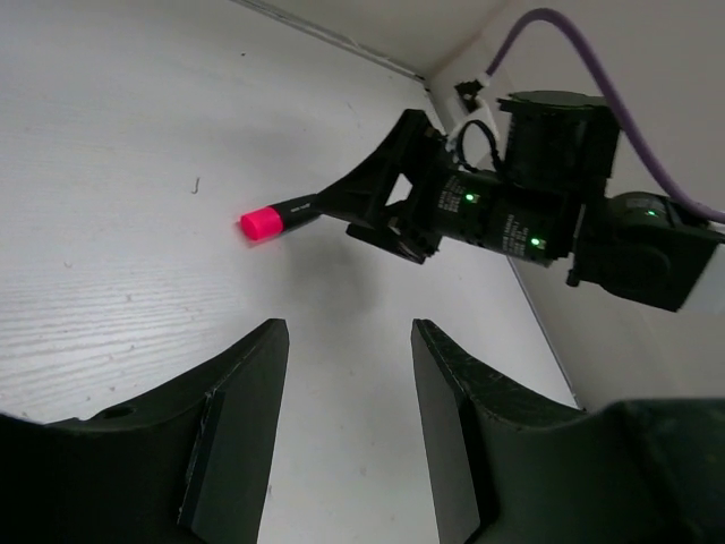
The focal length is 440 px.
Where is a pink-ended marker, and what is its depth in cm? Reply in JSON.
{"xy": [273, 220], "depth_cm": 39.6}
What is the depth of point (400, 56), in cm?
82.3
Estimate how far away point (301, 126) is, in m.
0.516
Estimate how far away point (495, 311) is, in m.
0.647
